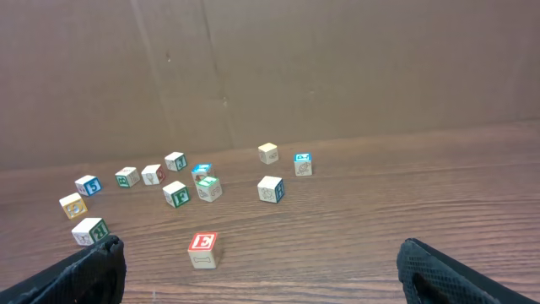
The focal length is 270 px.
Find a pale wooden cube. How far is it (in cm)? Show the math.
Location: (271, 188)
Opposite edges: (257, 187), (284, 190)
Apparent span = sqrt((284 - 257)^2 + (190 - 187)^2) = 27 px
Actual span: about 4.3 cm
Distance from the camera = focal length * actual span / apparent span = 270 * 4.3 / 27 = 43.0 cm
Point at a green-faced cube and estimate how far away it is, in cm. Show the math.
Location: (175, 190)
Opposite edges: (171, 183), (181, 204)
Apparent span = sqrt((181 - 171)^2 + (204 - 183)^2) = 23 px
Actual span: about 4.0 cm
Distance from the camera = focal length * actual span / apparent span = 270 * 4.0 / 23 = 47.0 cm
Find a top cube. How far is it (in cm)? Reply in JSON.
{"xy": [268, 156], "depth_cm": 54.8}
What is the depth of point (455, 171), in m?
0.436
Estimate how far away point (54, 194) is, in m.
0.568
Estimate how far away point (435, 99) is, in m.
0.552
